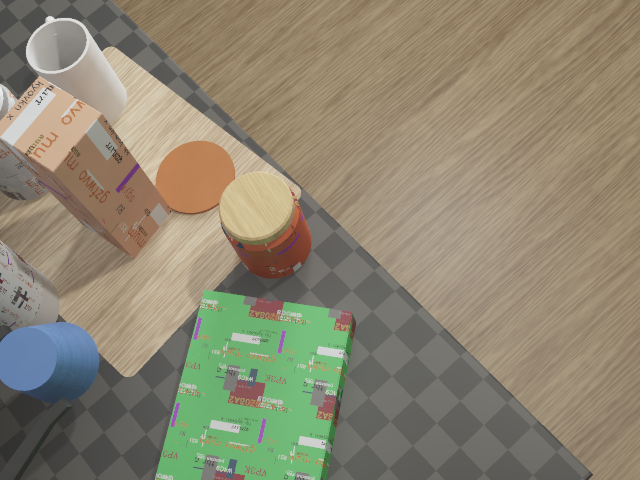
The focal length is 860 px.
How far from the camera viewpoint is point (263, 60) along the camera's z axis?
6.889 feet

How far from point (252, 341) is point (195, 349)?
2.15 inches

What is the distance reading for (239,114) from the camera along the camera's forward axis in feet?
6.72

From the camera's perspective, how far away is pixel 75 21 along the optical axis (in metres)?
0.88

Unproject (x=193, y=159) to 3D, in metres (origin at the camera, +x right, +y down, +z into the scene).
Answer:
(-0.136, -0.086, 0.921)

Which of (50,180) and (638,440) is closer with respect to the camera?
(50,180)

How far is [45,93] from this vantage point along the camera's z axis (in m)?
0.74

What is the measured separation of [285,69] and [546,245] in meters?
0.75

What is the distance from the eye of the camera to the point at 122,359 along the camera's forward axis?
2.787 feet

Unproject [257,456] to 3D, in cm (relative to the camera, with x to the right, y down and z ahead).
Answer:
(-5.5, 19.1, 75.9)

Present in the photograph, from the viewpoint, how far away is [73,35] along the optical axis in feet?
2.98

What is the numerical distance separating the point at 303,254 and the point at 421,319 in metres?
0.13

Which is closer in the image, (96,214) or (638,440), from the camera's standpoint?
(96,214)

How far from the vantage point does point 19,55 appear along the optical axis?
1.01 meters

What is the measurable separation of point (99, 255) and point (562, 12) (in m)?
1.50

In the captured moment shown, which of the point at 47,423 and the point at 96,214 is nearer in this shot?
the point at 47,423

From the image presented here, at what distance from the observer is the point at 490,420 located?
77.7 centimetres
